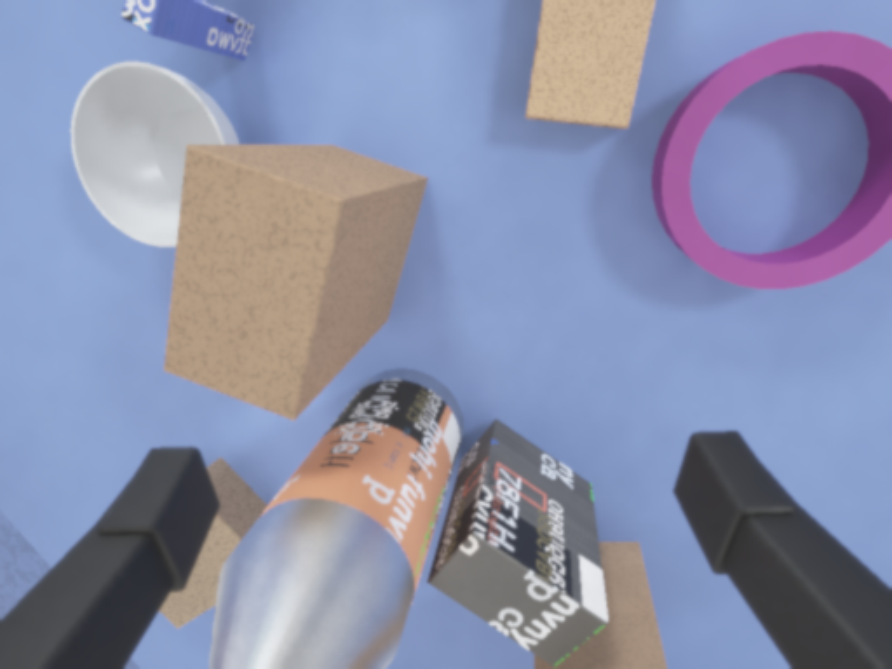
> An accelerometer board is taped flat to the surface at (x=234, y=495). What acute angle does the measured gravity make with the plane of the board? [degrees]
0
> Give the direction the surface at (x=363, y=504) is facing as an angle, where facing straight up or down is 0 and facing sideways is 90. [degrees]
89
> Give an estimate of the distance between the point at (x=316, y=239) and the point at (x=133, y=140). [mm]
183
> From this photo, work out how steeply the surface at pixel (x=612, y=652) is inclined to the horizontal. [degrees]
90
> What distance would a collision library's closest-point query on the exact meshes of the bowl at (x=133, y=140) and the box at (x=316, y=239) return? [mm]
31
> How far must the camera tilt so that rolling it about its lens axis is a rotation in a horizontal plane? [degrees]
23
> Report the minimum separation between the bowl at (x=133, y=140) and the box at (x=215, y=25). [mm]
15
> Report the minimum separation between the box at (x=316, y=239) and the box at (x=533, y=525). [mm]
83
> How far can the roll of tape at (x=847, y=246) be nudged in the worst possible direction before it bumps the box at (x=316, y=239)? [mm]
106
